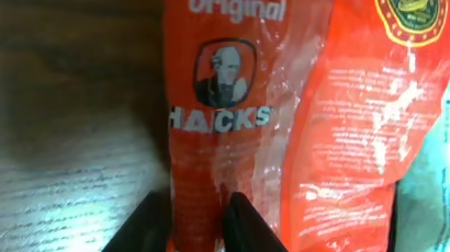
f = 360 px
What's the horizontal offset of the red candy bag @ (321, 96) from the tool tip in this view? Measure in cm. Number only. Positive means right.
+4.1

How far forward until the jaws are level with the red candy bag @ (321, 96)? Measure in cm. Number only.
2.8

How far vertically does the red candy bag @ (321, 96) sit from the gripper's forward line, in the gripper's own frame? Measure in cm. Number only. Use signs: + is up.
+2.0

